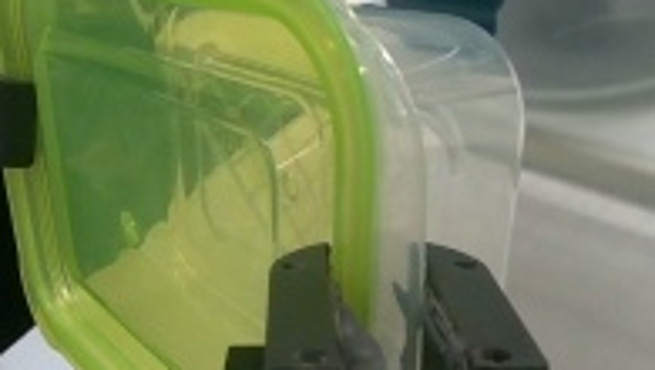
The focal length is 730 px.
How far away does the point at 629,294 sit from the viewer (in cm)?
39.1

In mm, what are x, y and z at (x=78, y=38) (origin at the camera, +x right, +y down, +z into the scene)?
(-60, -35, 181)

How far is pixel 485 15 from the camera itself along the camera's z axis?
0.189 metres

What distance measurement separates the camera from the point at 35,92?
0.659 ft

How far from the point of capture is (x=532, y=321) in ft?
1.307

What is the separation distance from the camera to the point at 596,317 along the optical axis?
0.387 meters

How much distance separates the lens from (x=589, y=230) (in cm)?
43.3

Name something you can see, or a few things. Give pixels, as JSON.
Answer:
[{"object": "clear wall", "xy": [448, 116]}]

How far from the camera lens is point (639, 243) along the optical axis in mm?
414

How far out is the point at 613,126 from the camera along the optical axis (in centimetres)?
21.4
